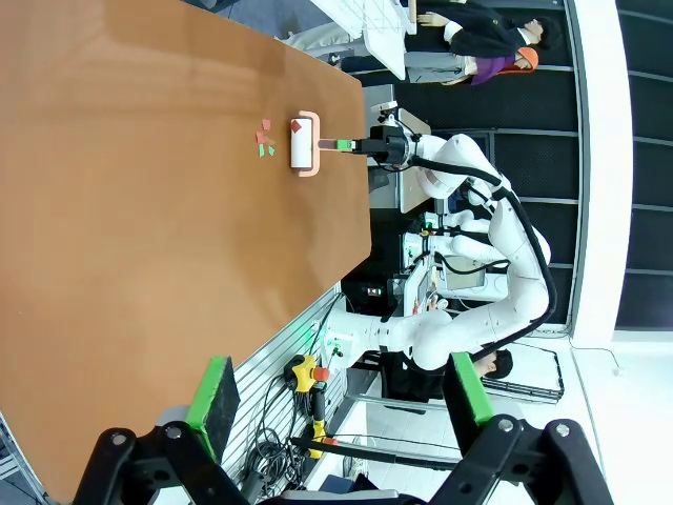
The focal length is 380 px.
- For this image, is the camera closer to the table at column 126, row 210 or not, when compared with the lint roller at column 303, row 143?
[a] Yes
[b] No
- a
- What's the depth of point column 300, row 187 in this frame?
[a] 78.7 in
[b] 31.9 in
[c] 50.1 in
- b
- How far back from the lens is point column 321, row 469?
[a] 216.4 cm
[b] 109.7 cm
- b
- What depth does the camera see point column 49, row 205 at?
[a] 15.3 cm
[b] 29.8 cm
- b
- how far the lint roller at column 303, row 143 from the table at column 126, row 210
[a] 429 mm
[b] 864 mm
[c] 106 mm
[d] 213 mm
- a
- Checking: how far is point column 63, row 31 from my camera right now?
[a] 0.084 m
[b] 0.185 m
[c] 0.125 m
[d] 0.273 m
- d
